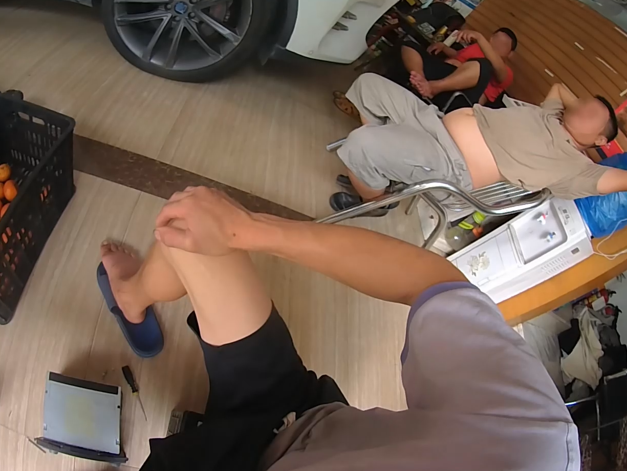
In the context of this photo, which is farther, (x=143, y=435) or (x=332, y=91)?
(x=332, y=91)

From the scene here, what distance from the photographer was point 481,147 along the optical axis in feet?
3.082

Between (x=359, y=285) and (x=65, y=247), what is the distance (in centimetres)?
76.0

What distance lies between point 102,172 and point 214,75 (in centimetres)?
69.3

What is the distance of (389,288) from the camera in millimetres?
343

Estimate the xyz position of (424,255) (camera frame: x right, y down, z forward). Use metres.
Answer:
(0.130, 0.022, 0.349)

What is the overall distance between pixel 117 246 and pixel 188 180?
361 mm

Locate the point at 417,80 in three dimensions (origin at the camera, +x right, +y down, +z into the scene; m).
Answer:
(0.577, -0.837, 1.483)

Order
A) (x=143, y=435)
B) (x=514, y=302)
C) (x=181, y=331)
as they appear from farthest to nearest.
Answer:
(x=514, y=302)
(x=181, y=331)
(x=143, y=435)

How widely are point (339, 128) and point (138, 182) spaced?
3.773 ft

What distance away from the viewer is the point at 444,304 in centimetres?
27.8

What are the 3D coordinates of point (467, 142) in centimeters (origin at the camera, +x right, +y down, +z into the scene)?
(54.2, -32.7, 96.9)

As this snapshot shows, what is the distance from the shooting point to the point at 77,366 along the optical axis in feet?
1.754

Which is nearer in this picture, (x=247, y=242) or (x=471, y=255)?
(x=247, y=242)

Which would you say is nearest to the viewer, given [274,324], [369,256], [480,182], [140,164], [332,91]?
[369,256]

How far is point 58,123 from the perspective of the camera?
0.527m

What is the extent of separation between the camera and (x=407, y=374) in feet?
1.002

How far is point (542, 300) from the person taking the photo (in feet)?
4.117

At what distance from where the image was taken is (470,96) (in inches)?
57.79

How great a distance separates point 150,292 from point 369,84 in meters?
1.116

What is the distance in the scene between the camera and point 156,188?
89.8 cm

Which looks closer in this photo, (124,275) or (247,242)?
(247,242)

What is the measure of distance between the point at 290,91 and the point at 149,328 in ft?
4.482
